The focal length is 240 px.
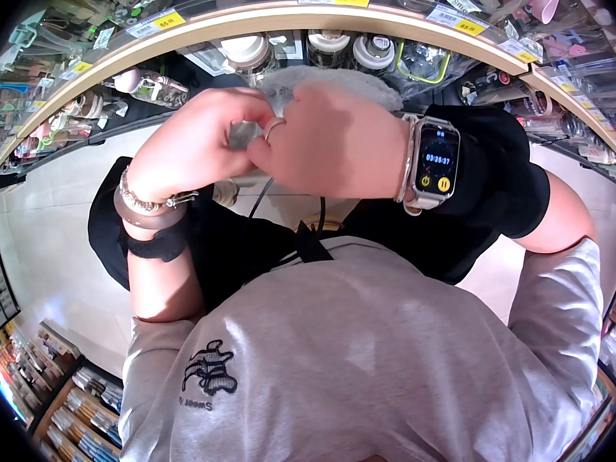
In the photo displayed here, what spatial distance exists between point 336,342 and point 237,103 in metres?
0.183

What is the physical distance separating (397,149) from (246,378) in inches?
6.88

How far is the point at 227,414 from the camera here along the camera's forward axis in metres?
0.117

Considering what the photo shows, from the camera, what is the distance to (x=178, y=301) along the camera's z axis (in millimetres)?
216

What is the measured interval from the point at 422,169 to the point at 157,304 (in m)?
0.248

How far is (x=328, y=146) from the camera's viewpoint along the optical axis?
0.126 metres

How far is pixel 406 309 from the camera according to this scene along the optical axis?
148mm

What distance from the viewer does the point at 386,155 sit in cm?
12.5

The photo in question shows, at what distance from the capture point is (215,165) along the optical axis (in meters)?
0.149

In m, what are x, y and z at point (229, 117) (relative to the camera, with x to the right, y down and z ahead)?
(-0.055, -0.078, 0.144)

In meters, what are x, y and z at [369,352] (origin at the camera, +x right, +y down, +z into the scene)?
(0.043, 0.087, 0.148)

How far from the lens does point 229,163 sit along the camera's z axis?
15.9cm

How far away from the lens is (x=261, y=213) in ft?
2.273

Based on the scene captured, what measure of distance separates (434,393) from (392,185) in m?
0.134

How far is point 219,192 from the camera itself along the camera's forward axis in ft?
2.024

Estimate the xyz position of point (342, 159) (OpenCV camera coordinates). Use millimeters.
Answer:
(19, -41, 129)
